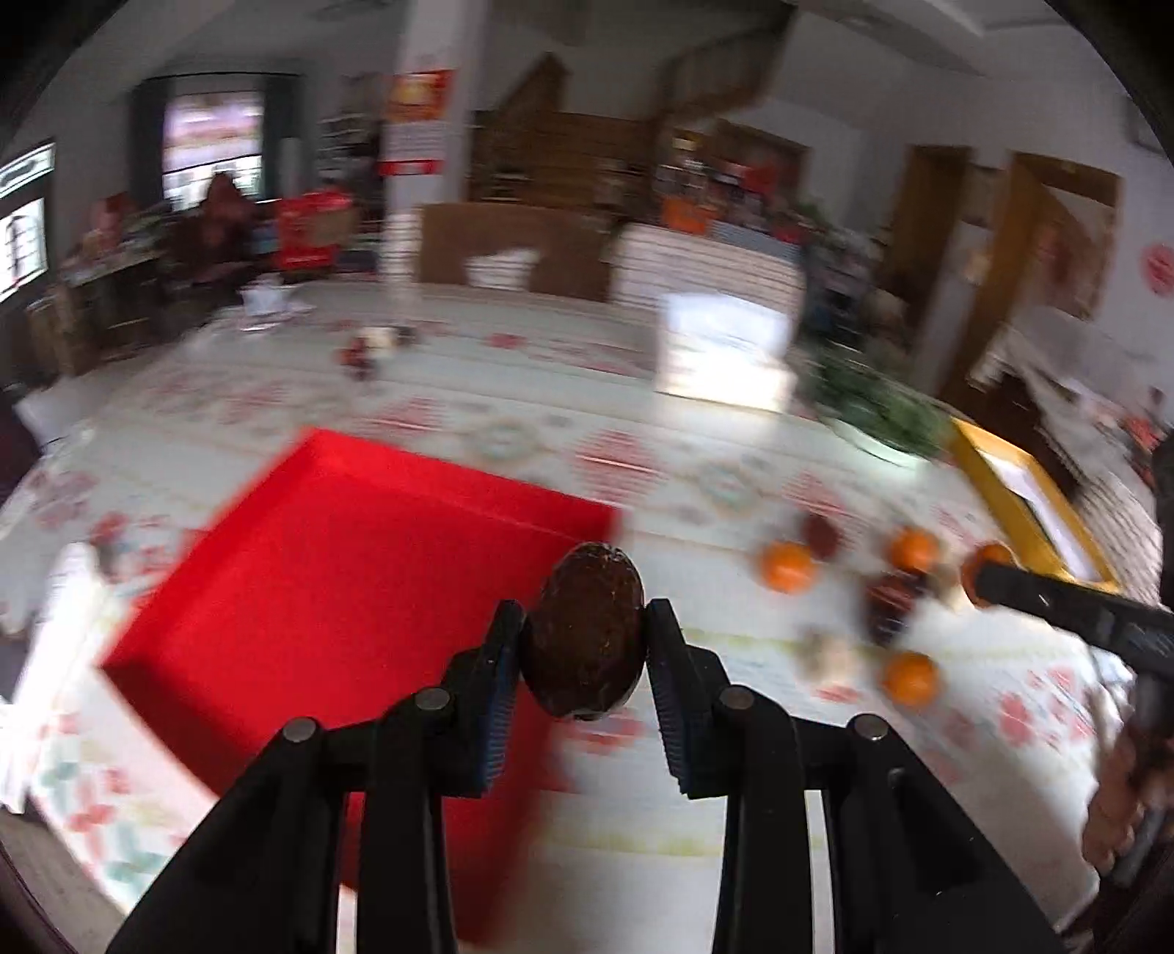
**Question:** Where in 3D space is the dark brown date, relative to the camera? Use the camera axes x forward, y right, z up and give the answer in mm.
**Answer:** (99, 0, -33)

